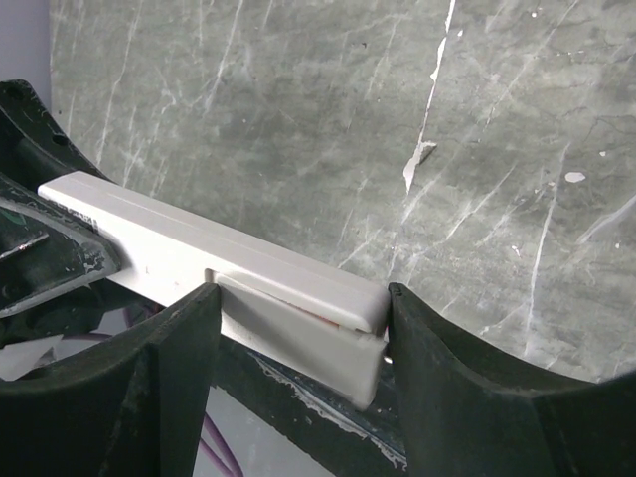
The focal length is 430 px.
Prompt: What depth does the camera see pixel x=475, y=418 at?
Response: 2.4 in

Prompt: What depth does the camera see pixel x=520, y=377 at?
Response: 2.7 in

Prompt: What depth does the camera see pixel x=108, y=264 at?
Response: 6.5 in

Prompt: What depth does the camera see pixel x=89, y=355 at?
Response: 3.4 in

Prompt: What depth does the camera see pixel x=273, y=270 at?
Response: 5.5 in

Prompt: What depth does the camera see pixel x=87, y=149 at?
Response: 19.9 in

